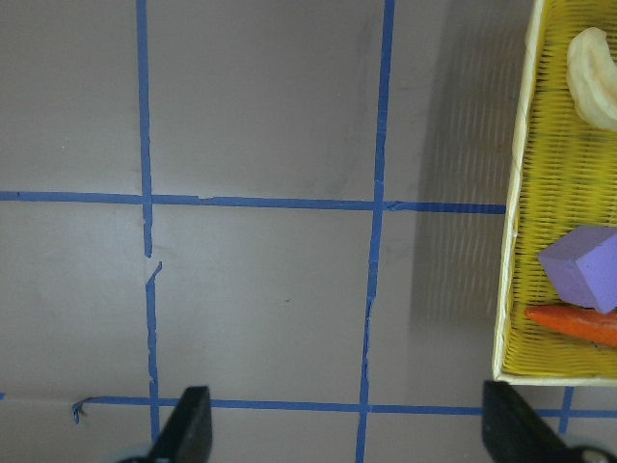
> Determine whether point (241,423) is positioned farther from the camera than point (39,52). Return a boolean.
true
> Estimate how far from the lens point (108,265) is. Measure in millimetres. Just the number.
490
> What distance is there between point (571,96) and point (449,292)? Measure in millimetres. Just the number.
233
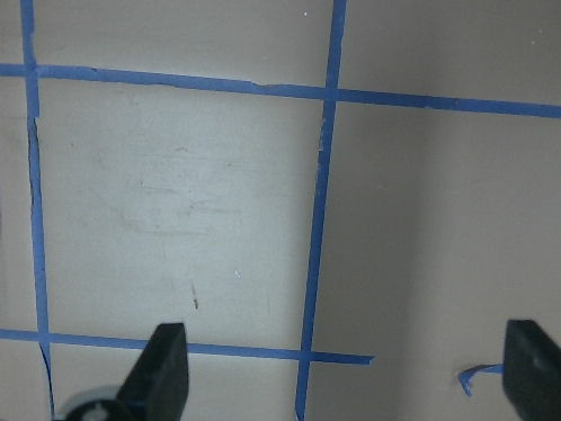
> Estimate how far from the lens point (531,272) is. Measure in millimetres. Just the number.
457
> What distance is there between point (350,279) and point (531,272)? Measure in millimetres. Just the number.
160
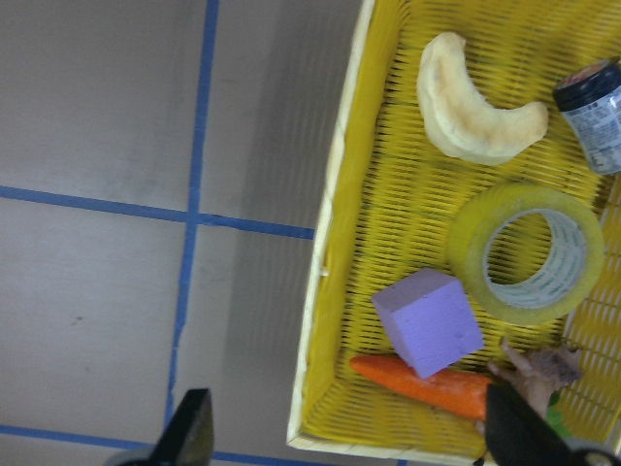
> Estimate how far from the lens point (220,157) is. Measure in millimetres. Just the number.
387
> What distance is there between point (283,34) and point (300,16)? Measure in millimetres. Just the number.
19
